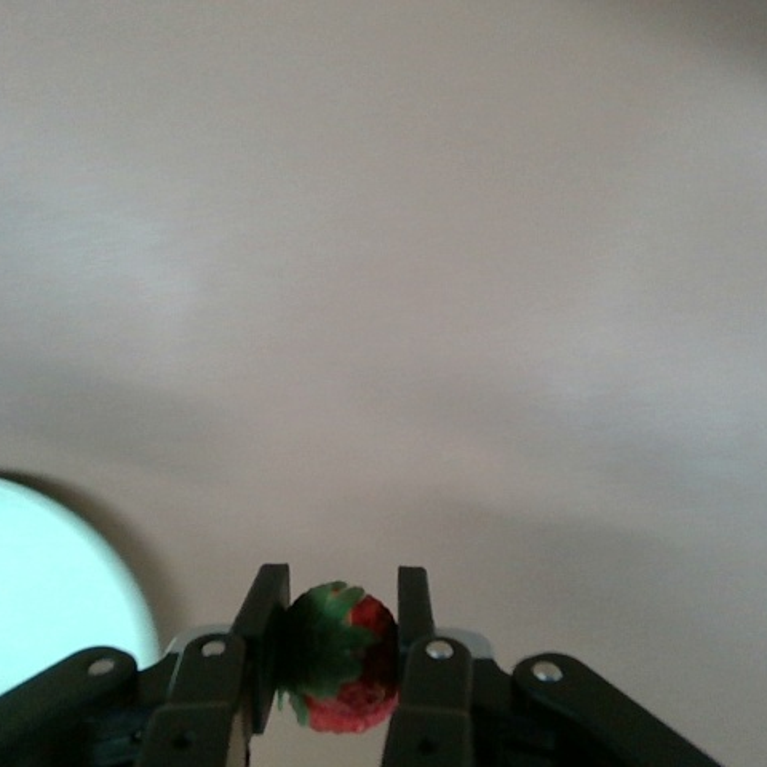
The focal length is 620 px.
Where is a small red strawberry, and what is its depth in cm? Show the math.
Location: (339, 670)
Edge pixels: (336, 582), (336, 732)
Size in pixels = 732 − 582 = 150 px
Physical size ≈ 3.2 cm
Depth = focal length × physical size / size in pixels = 620 × 3.2 / 150 = 13.2 cm
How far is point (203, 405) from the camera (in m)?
0.319
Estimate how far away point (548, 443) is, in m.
0.327
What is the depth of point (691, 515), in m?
0.333
